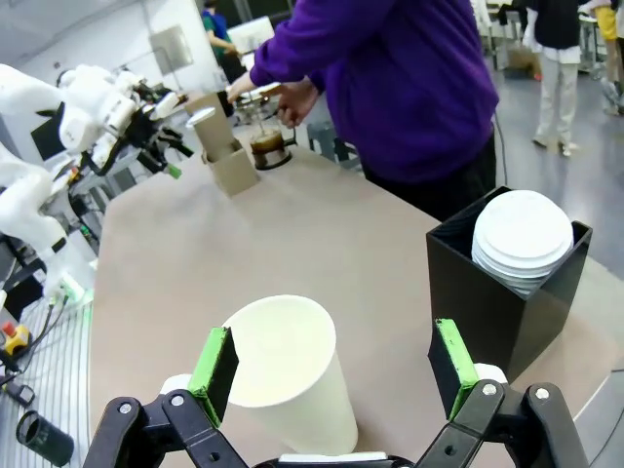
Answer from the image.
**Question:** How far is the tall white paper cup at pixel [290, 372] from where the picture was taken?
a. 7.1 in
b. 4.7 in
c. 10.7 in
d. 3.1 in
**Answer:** c

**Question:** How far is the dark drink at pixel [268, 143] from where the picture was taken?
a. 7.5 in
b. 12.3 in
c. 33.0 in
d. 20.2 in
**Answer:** c

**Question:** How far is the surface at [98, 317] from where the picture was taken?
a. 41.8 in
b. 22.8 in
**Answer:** b

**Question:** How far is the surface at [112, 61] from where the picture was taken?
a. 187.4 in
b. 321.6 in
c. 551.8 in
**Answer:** a

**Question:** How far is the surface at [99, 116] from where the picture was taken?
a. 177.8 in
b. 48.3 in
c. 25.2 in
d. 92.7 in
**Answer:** c

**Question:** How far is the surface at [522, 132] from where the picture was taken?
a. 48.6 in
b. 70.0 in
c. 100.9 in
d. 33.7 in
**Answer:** c

